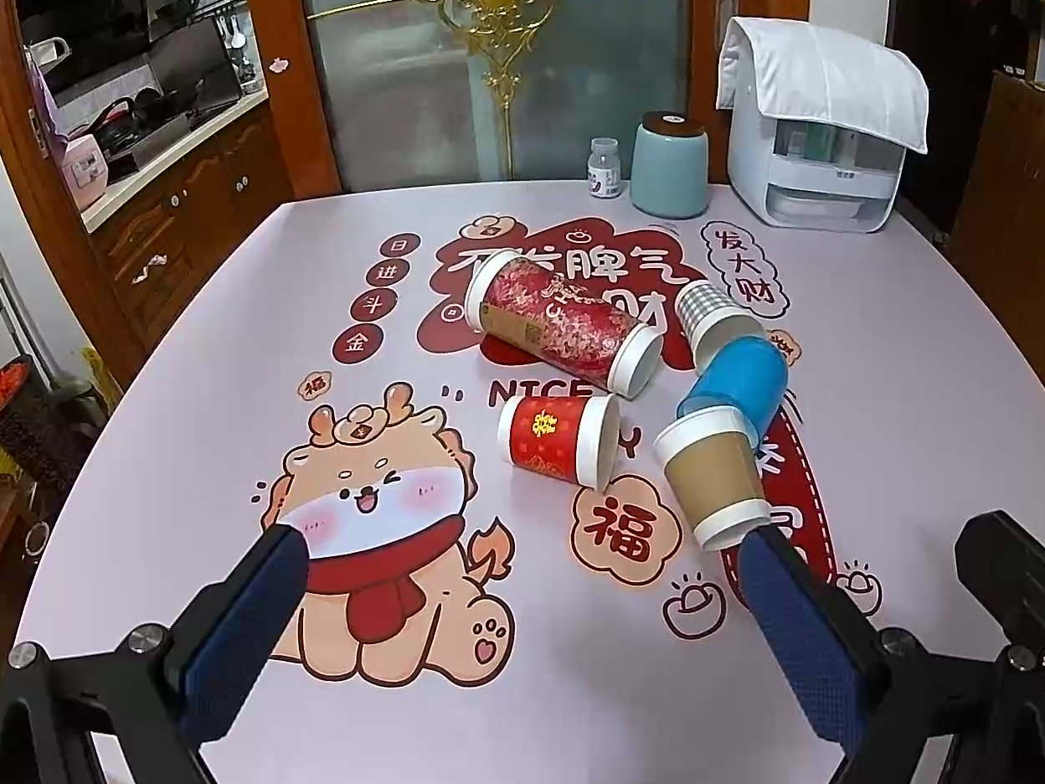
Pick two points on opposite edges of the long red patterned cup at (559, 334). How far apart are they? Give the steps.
Physical span ≈ 7.0 cm
Edge pixels: (547, 361), (580, 288)
Apparent span = √((580 - 547)² + (361 - 288)²) = 80 px
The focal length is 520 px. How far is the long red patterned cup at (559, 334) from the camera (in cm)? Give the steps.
Distance = focal length · physical span / apparent span = 520 · 7.0 / 80 = 45.5 cm
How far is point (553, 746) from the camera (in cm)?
25.5
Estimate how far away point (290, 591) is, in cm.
9.9
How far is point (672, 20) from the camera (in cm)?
63.2
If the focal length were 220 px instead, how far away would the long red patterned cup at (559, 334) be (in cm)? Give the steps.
Distance = focal length · physical span / apparent span = 220 · 7.0 / 80 = 19.2 cm
